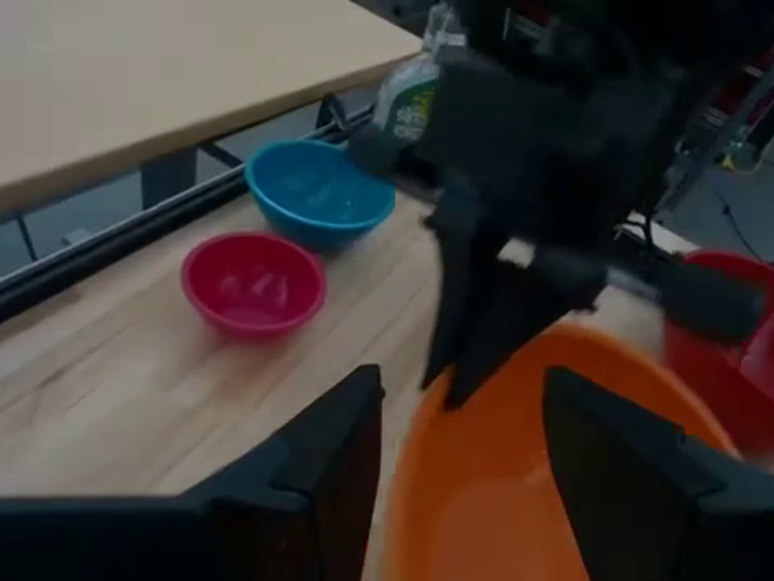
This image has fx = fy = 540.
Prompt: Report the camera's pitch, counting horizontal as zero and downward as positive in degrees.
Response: 44°

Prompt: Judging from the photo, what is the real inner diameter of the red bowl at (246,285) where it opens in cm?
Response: 10.7 centimeters

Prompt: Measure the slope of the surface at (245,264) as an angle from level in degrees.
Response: 48°

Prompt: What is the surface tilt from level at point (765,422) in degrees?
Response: 76°

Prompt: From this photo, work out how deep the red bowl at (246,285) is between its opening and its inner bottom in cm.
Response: 5.1 centimeters

